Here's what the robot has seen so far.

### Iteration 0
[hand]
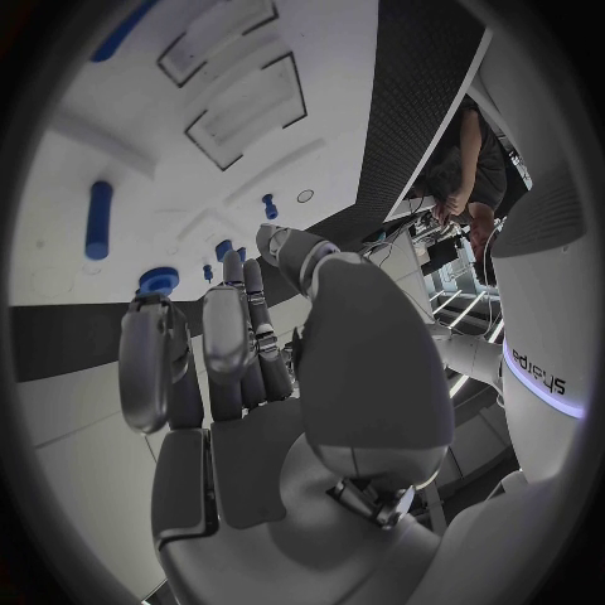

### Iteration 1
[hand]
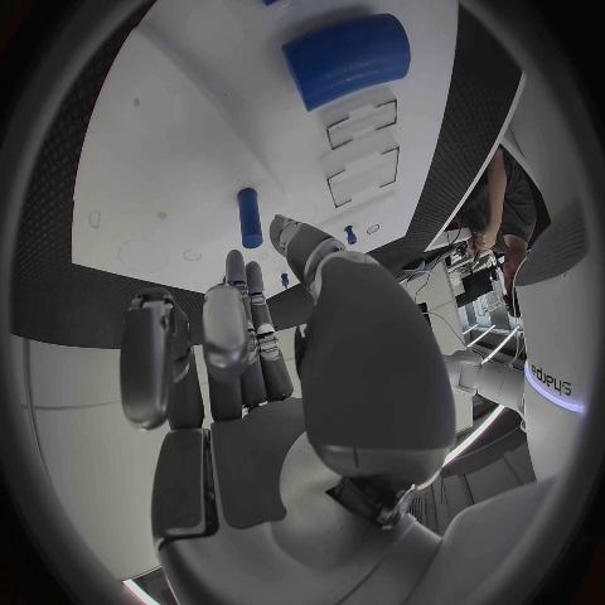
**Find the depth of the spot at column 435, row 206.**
0.230 meters

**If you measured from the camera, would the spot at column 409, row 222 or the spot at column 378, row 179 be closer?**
The spot at column 378, row 179

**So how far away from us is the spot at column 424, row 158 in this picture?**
0.132 meters

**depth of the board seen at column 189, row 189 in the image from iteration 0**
0.114 meters

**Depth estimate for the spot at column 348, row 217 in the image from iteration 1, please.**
0.205 meters

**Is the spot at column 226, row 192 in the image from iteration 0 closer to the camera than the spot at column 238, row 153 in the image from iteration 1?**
No

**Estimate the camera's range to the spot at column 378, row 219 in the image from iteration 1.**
0.228 meters

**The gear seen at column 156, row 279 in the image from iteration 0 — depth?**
0.180 meters

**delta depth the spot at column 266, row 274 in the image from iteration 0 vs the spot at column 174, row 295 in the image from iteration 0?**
0.168 meters

